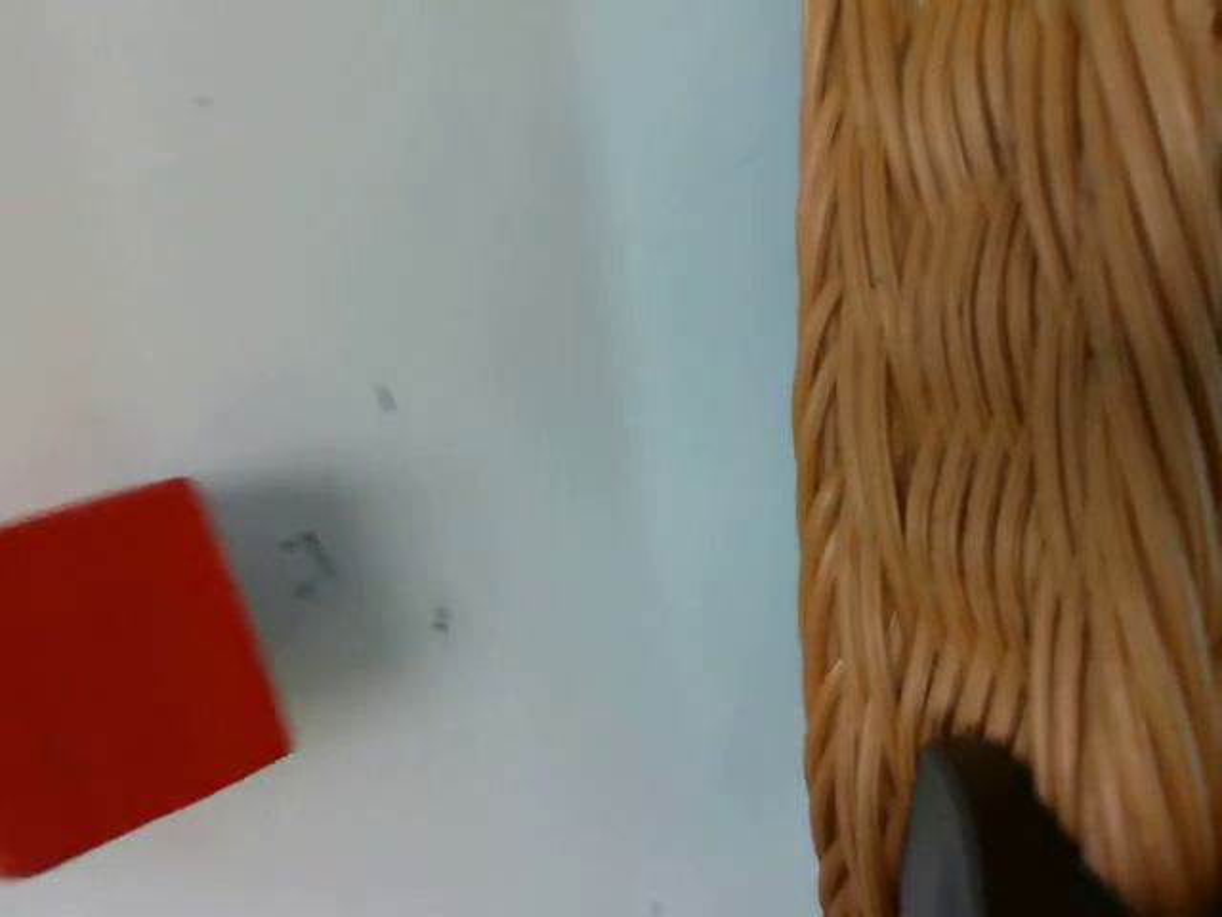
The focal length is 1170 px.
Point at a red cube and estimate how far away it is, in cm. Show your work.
Location: (138, 702)
Edges: (47, 513), (149, 820)
Size in pixels = sqrt((149 - 47)^2 + (820 - 513)^2) = 324 px
True size ≈ 5.0 cm
Depth = focal length * true size / size in pixels = 1170 * 5.0 / 324 = 18.1 cm
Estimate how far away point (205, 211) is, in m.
0.262
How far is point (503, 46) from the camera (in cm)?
33.2
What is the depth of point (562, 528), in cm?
32.2
